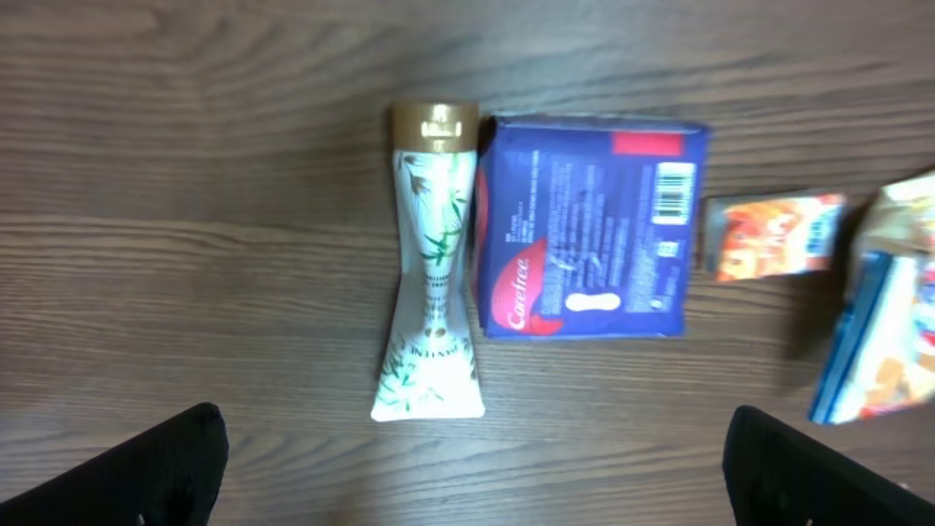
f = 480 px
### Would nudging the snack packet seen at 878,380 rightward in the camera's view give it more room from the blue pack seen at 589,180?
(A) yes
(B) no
(A)

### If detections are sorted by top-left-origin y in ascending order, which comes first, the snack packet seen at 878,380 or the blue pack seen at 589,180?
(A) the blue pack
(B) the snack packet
(A)

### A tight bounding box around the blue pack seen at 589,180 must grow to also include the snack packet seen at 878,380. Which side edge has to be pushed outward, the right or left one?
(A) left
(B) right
(B)

